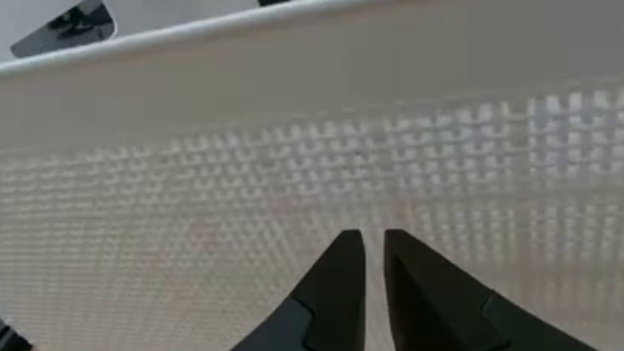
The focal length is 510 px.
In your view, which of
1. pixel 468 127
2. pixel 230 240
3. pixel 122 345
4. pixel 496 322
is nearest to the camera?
pixel 496 322

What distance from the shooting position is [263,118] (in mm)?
99

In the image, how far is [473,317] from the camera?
0.067 meters

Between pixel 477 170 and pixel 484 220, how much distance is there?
14mm

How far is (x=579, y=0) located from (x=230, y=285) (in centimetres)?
11.2

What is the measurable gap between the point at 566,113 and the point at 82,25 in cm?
30.6

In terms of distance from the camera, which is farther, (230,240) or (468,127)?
(230,240)

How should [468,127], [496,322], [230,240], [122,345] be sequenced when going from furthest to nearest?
[122,345], [230,240], [468,127], [496,322]

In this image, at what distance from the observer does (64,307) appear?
18.5cm

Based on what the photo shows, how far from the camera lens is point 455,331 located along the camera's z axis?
0.064 m

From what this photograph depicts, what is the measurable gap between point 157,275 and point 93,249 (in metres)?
0.021

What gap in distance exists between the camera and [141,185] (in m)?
0.124

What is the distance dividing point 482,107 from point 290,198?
0.154 feet

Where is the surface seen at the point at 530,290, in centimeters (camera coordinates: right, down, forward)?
(5.0, 2.6, 11.5)

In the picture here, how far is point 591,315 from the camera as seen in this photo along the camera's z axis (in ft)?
0.381

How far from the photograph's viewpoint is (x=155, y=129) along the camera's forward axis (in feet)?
0.357

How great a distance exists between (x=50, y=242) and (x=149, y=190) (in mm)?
53

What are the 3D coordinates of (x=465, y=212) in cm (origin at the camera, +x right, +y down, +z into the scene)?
(3.2, 0.8, 10.4)

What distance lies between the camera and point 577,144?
0.286 feet

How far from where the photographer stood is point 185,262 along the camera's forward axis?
144 millimetres

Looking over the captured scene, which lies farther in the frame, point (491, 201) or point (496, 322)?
point (491, 201)

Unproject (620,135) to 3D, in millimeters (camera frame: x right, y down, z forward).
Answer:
(52, -7, 84)
